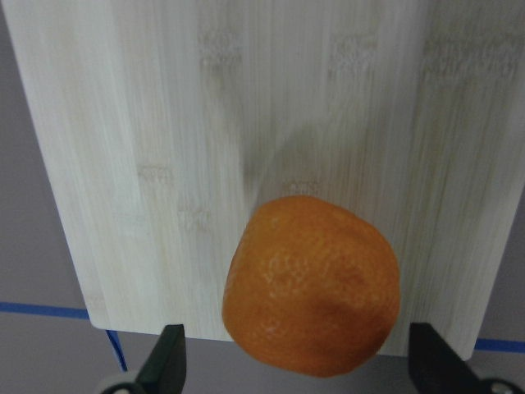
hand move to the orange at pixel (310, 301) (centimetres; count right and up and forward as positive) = (0, 2, -2)
